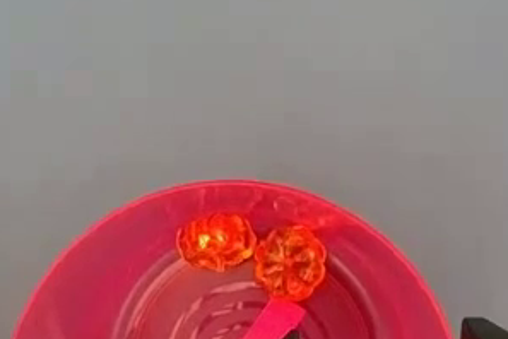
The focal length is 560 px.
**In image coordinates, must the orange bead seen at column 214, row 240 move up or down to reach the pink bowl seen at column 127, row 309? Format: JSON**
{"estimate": "down"}

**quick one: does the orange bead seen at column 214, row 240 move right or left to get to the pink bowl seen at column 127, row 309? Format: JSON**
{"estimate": "left"}

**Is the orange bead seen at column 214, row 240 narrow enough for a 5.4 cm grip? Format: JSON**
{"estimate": true}

